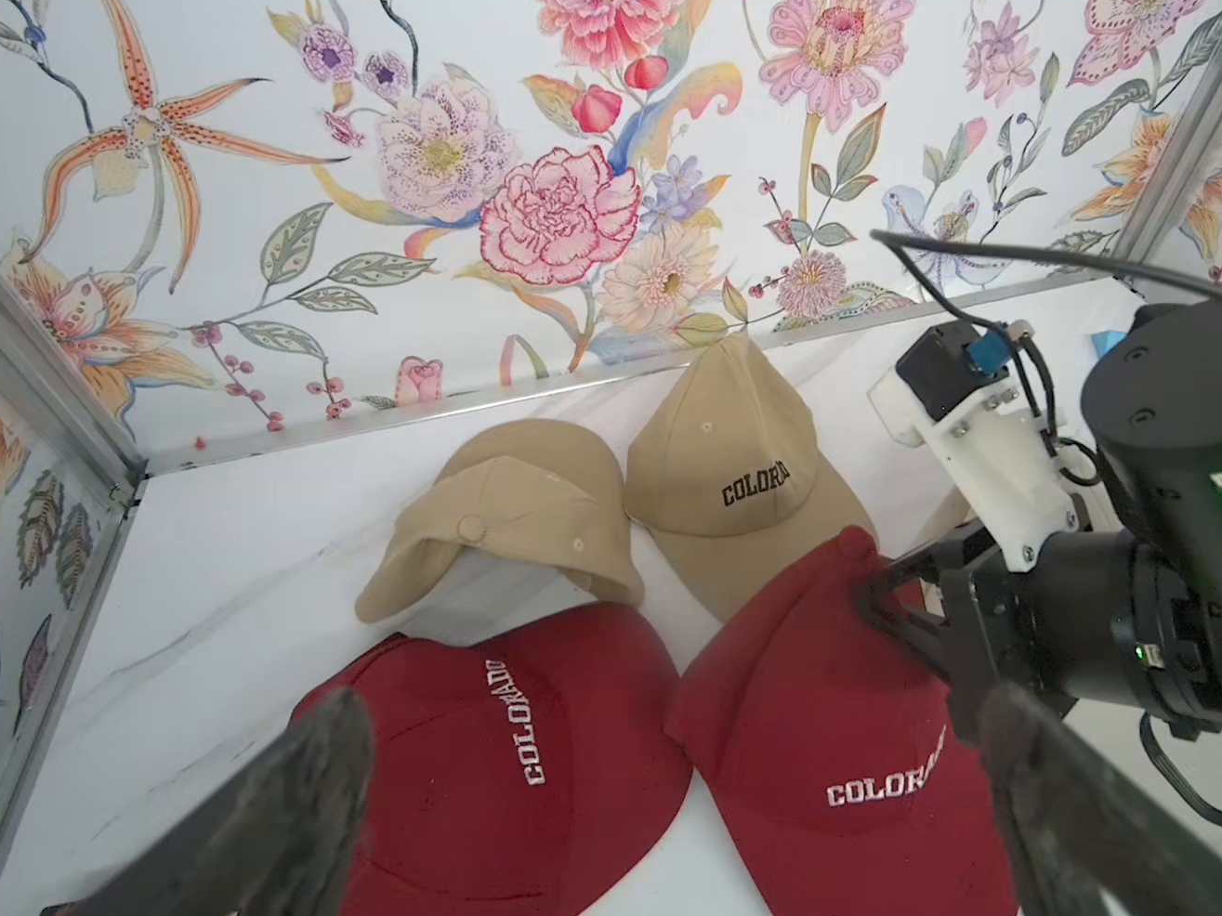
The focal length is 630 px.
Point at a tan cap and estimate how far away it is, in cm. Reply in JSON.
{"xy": [740, 498], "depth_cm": 49.6}
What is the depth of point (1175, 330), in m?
0.17
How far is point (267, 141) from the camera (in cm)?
48.1
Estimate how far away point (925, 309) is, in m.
0.77
